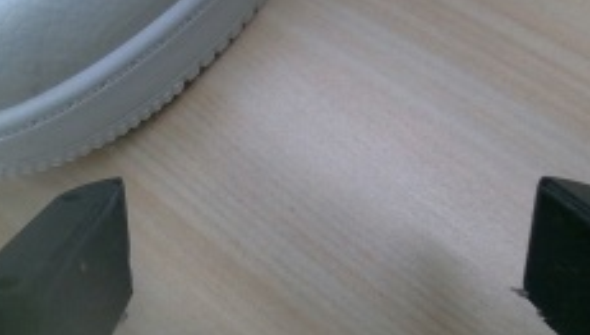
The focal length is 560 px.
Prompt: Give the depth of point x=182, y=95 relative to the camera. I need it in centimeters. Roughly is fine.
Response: 15

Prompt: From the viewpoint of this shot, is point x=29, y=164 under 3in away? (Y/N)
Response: N

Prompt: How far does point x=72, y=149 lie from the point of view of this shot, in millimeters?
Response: 125

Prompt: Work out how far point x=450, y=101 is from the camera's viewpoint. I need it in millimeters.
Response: 145

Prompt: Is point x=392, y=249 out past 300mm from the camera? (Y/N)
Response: N

